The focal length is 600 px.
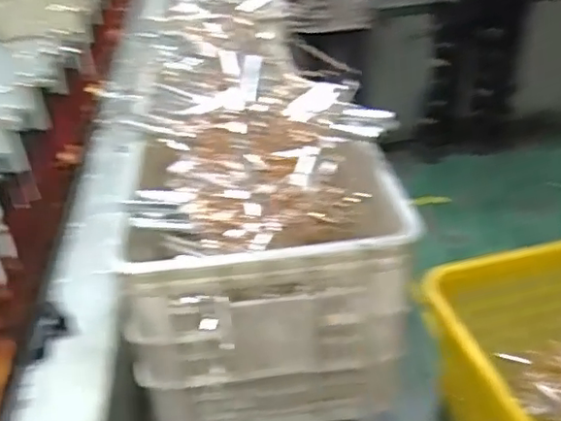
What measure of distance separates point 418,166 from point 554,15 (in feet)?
2.73

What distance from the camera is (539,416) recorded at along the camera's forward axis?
1422 mm

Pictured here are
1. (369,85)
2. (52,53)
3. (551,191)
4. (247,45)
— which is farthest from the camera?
(369,85)

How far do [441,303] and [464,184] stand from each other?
47.04 inches

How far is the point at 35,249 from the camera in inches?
32.60

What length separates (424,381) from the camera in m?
1.85

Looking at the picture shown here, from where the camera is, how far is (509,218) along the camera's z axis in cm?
258.1

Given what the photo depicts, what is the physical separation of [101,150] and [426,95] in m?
2.01

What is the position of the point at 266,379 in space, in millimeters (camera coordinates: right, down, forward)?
(-19, 224, 781)

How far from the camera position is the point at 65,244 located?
2.967 feet

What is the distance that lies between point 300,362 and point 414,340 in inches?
46.04

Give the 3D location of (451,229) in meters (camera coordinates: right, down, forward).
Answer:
(0.715, 0.079, 2.485)

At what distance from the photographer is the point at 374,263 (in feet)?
2.27

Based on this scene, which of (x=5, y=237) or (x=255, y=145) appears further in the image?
(x=255, y=145)

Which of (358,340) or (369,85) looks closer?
(358,340)

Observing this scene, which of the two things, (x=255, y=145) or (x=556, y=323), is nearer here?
(x=255, y=145)

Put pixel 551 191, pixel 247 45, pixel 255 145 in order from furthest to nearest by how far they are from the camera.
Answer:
pixel 551 191 → pixel 247 45 → pixel 255 145

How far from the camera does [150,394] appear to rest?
774 mm

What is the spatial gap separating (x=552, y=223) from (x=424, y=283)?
125.7 centimetres

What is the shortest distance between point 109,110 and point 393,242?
34.99 inches

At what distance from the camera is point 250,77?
79.6 cm

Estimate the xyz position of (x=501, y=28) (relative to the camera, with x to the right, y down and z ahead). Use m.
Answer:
(0.941, -0.774, 2.563)

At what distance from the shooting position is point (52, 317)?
0.74 meters
